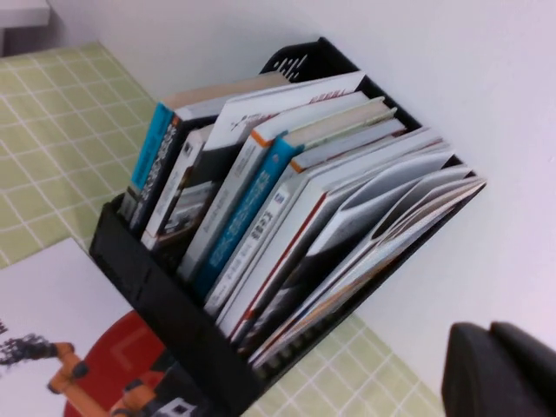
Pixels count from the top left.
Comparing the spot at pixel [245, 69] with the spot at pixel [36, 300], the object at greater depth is the spot at pixel [245, 69].
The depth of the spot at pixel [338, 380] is 623 mm.
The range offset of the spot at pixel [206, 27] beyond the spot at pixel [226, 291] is 231 mm.
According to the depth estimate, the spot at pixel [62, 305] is 544 mm from the camera.
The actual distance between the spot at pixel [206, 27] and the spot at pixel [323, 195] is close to 425 mm.
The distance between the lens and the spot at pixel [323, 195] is 391 mm.
